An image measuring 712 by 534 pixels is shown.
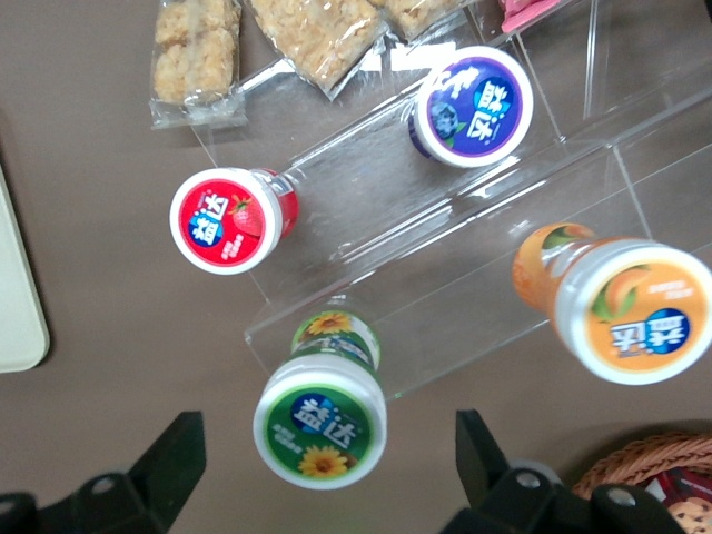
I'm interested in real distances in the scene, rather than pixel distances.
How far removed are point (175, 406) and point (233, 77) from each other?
1.049 feet

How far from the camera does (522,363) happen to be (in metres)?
0.408

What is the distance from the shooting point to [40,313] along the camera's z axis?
41.1 cm

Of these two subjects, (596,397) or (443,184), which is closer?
(443,184)

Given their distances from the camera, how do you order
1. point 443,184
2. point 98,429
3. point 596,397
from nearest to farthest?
point 443,184, point 596,397, point 98,429

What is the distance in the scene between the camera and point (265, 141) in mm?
372

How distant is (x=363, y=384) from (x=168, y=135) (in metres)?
0.312

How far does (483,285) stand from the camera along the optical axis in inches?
9.49

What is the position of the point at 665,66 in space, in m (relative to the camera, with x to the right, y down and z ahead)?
(0.249, -0.165, 0.346)

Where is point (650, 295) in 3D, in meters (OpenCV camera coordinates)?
(0.105, 0.010, 0.155)

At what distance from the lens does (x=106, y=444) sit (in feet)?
1.462

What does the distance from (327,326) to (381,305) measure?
0.123ft

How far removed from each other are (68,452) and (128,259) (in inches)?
8.95

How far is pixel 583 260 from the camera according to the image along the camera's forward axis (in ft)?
0.550

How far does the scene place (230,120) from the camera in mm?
346

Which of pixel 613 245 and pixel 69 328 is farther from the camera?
pixel 69 328

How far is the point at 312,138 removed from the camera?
37.0 centimetres

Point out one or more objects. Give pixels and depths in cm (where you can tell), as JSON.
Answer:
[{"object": "green gum", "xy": [320, 421], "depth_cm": 17.0}, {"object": "purple gum", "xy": [472, 106], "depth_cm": 20.0}, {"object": "red gum", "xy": [228, 219], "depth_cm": 21.6}, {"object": "clear acrylic stand", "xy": [467, 278]}, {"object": "orange gum", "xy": [628, 306], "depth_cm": 15.6}]
